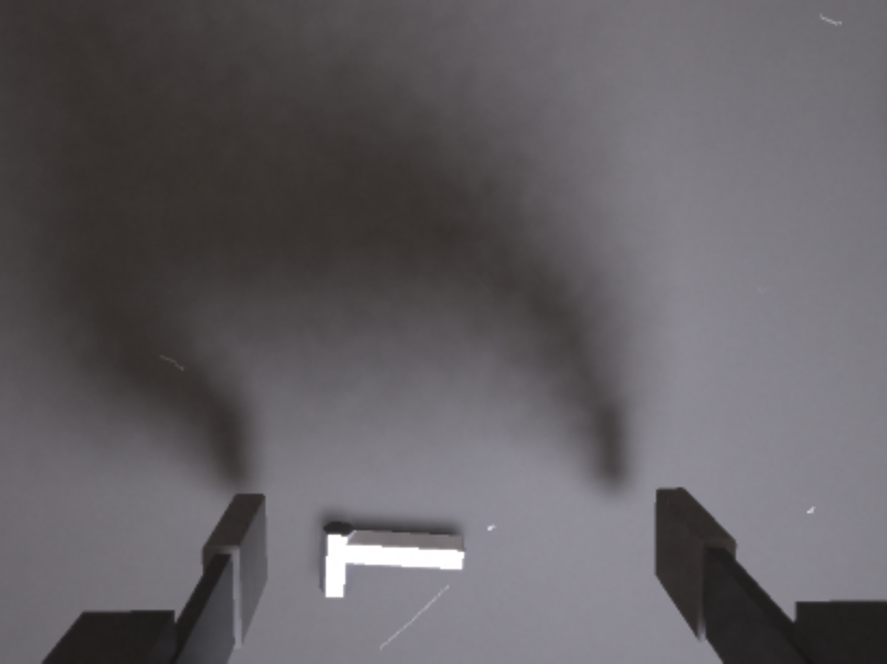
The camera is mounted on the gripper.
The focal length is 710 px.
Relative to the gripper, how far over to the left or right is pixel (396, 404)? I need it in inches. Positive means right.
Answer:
-0.6
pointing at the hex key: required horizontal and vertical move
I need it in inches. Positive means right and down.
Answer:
[-0.7, +0.5]
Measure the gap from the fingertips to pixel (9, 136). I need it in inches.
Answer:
5.8
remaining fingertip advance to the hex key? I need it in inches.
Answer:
0.7
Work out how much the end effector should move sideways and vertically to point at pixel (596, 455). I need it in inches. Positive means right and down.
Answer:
[+1.5, -0.3]
